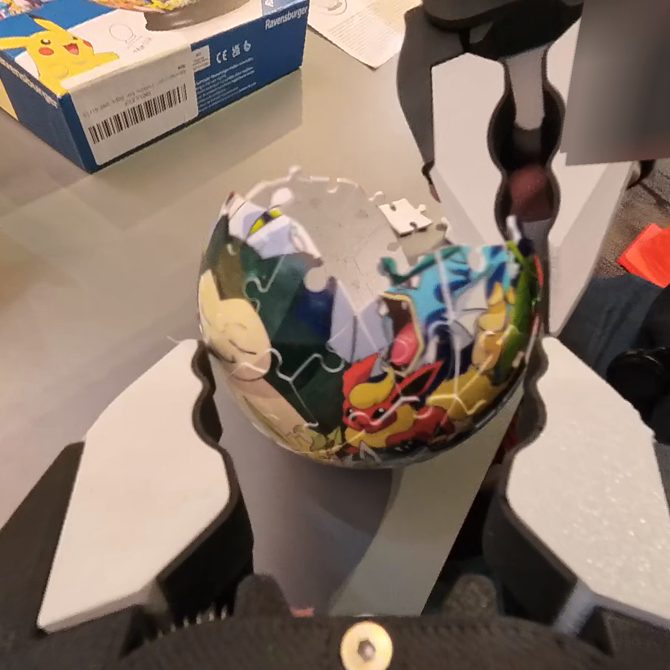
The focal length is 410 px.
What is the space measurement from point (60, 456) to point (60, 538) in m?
0.02

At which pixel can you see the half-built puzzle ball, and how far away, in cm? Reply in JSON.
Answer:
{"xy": [367, 326], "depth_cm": 10.3}

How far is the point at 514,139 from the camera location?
171mm

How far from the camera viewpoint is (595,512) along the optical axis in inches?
2.49

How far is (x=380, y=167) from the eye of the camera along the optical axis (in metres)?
0.32

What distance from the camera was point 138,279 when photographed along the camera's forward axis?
0.23 meters

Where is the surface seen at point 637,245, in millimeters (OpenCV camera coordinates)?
(1059, -308, 1370)

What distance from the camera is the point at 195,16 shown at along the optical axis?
0.895ft

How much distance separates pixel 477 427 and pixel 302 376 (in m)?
0.06

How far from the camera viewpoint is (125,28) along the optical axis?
25.4cm

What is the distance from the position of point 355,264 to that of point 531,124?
0.12 meters

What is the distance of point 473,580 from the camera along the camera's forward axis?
2.20 inches

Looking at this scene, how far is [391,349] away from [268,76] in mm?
304

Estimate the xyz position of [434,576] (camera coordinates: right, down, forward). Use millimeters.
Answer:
(49, 116, 185)

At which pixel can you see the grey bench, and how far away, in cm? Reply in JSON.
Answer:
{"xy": [91, 273], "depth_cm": 23.2}

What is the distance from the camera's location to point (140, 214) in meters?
0.26
